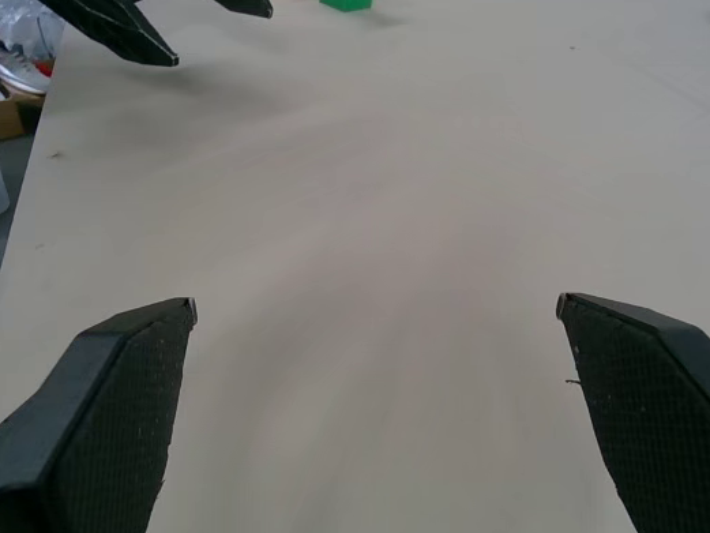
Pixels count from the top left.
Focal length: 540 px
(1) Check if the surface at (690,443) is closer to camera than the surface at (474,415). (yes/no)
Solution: Yes
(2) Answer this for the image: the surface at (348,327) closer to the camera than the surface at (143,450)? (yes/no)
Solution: No
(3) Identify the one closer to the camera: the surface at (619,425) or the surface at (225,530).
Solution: The surface at (619,425)
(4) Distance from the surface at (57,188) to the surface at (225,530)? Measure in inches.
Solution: Approx. 6.4 inches
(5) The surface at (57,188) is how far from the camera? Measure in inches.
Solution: Approx. 8.6 inches
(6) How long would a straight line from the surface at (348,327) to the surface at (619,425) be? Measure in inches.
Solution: Approx. 4.1 inches
